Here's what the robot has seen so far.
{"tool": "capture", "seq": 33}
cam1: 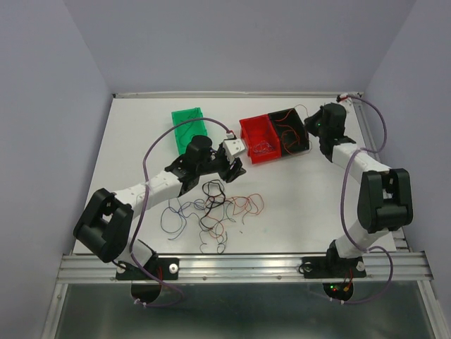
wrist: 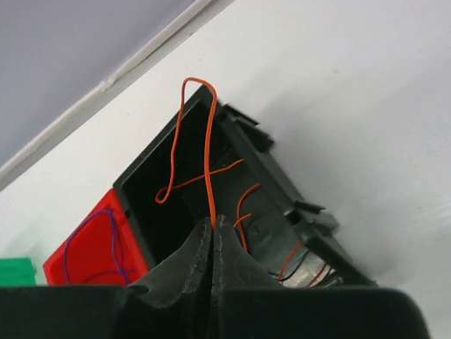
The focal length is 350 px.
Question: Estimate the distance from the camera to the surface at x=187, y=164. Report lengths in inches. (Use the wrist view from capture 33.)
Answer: 12.1 inches

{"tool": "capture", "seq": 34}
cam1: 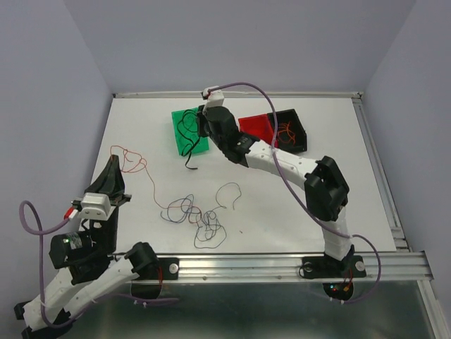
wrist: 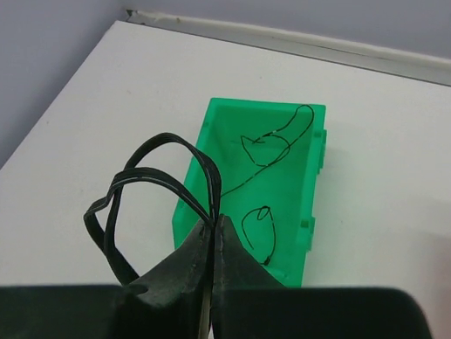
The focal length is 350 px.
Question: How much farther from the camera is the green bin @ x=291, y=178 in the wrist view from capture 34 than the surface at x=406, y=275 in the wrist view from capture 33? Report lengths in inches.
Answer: 5.9 inches

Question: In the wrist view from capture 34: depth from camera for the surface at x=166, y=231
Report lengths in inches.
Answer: 15.4 inches

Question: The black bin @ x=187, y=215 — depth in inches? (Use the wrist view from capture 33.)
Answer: 12.9 inches

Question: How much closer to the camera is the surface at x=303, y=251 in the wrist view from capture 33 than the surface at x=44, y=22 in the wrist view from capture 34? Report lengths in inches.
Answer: 9.9 inches

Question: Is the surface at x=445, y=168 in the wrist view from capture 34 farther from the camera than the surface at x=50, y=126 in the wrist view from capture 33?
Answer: no

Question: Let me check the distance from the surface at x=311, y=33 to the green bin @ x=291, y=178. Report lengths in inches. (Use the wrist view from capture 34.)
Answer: 9.6 inches

